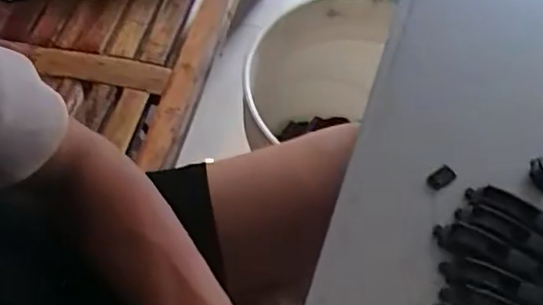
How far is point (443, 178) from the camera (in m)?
0.451
